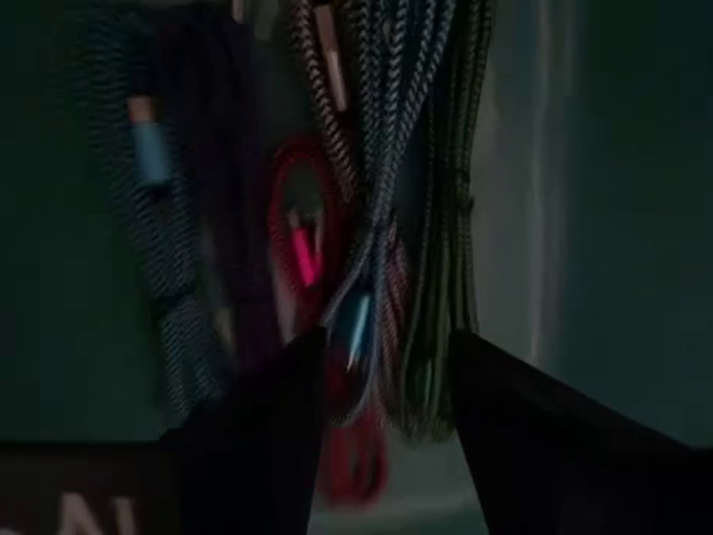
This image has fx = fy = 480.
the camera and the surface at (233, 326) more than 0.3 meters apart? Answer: no
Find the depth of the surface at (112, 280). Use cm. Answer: 15.6 centimeters
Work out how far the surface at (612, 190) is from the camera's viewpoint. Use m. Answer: 0.158 meters
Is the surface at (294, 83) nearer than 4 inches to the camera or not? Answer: no
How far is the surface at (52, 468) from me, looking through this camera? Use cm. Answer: 3.3 centimeters
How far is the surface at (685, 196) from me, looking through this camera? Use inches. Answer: 5.3 inches
